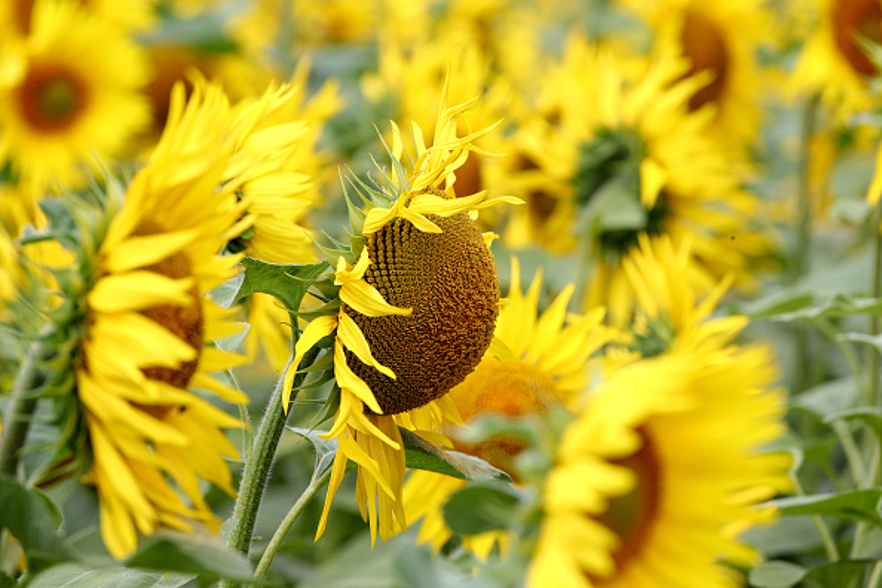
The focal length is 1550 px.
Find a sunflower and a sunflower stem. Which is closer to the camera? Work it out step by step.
Sunflower: at (167, 319), depth ≈ 81.3 cm
Sunflower stem: at (805, 235), depth ≈ 182.2 cm
Compare the depths: 81.3 < 182.2
Closer: sunflower
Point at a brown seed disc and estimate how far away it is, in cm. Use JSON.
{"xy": [435, 306], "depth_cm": 90.9}
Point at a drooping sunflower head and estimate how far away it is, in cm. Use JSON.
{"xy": [403, 312], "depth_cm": 88.9}
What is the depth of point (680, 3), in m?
1.92
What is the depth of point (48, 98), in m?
1.98
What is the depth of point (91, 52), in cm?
195.6
